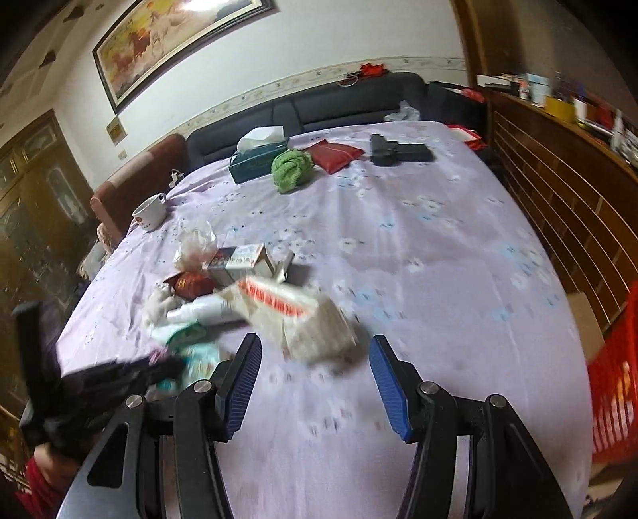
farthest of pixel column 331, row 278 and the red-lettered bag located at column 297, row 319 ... Pixel column 331, row 278.
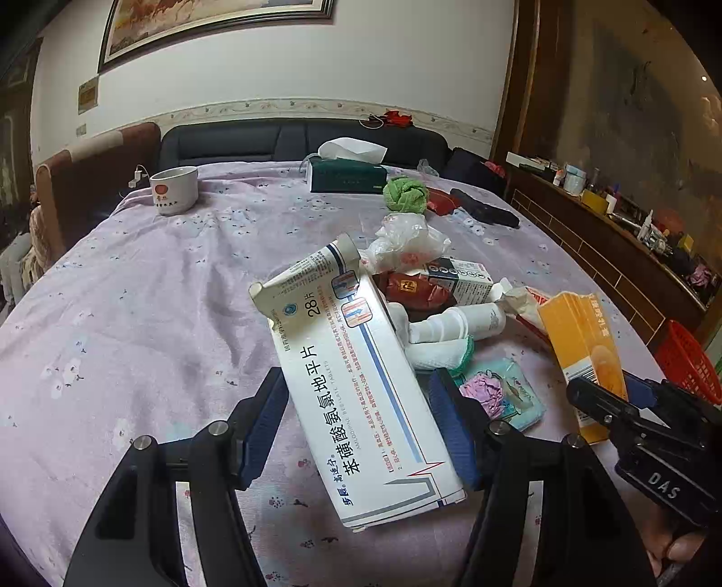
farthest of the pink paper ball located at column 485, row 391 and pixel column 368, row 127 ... Pixel column 368, row 127.
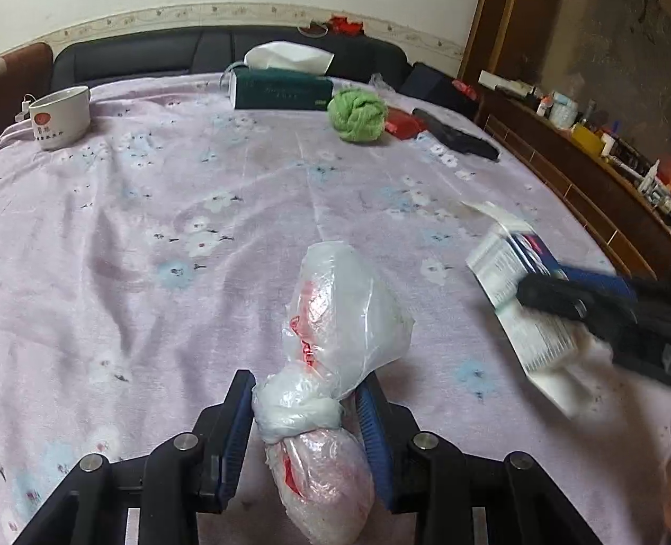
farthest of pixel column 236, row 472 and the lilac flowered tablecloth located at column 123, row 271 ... The lilac flowered tablecloth located at column 123, row 271.
